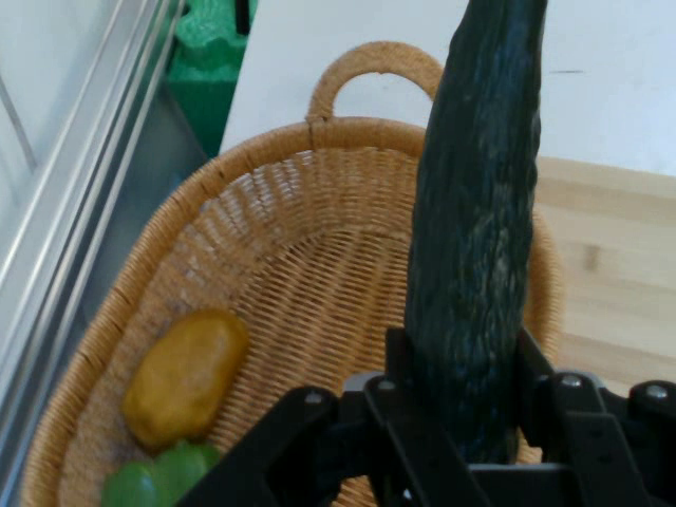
pixel <235, 121> vs pixel <534, 374>, which is further away pixel <235, 121>
In terms of distance to the camera, which is greater: pixel <286, 448> or pixel <162, 261>? pixel <162, 261>
Say how far pixel <534, 374> is from pixel <606, 199>. Give it in centimetres. No need to be exact. Just the number. 36
please estimate depth for pixel <606, 199>
Give it in centimetres. No need to be exact. Just the number. 47
Is pixel <608, 466> nearer than 20 cm to the camera or not? Yes or no? Yes
Depth of pixel <450, 101> from the viewer in centimetres? No need to be exact. Just the number. 16
Using depth, how far is pixel <162, 261> from pixel <608, 466> in centimetres? No need to be exact. Just the number. 36
